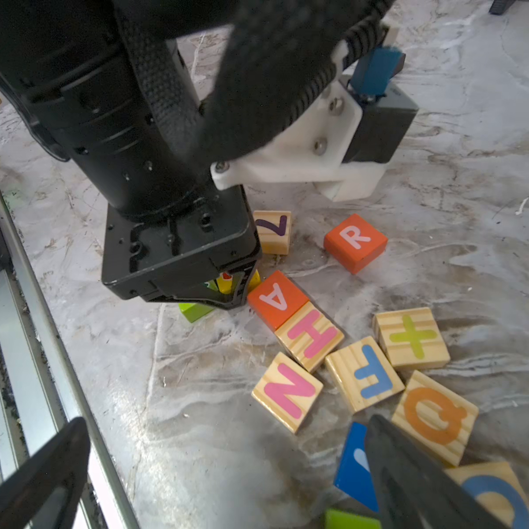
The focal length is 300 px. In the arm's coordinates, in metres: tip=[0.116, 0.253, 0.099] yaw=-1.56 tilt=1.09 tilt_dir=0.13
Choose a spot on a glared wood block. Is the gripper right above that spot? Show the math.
Glared wood block: pixel (364, 375)
Spot straight below the gripper: (263, 455)
Error right in the picture ≈ 0.058 m
Error up in the picture ≈ 0.032 m
Picture right, in the arm's axes = (cos(yaw), sin(yaw)) = (cos(-1.56), sin(-1.56)) = (0.011, -1.000)
Picture up, in the arm's axes = (-sin(yaw), cos(yaw)) = (1.000, 0.011)
Move = error right × picture right + error up × picture up = 0.058 × (0.011, -1.000) + 0.032 × (1.000, 0.011) = (0.033, -0.058) m
Target = tip + move = (0.116, 0.253) + (0.033, -0.058) = (0.149, 0.195) m
Length of the move = √(0.033² + (-0.058)²) = 0.067 m
Lined up (within 0.02 m)? 0.067 ≥ 0.02, so no
